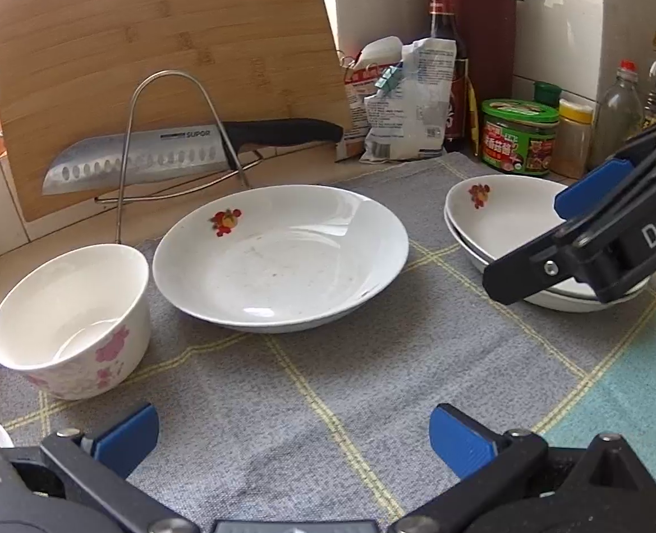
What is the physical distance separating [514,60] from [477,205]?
1.198 ft

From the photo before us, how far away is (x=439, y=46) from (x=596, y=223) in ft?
1.414

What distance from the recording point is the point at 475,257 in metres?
0.276

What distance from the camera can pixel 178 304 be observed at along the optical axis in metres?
0.242

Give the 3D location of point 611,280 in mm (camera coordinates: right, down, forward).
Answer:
(77, 2, 94)

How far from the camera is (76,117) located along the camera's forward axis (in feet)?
1.027

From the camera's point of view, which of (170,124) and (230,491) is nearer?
(230,491)

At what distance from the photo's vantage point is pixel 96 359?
187 mm

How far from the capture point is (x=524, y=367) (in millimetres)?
233

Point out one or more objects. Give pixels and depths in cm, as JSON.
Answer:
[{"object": "flower-printed bowl", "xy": [68, 318], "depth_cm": 24.9}, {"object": "single white plate", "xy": [281, 257], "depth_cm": 32.5}]

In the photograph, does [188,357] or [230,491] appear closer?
[230,491]

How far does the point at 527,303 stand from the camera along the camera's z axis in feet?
0.922

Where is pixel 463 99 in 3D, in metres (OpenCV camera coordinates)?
(0.177, -0.219, 0.496)

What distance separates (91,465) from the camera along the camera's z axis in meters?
0.071

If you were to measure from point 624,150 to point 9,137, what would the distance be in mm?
459

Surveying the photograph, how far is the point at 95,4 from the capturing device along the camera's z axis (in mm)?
296

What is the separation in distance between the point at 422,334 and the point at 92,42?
1.238 ft

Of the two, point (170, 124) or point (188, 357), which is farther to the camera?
point (170, 124)
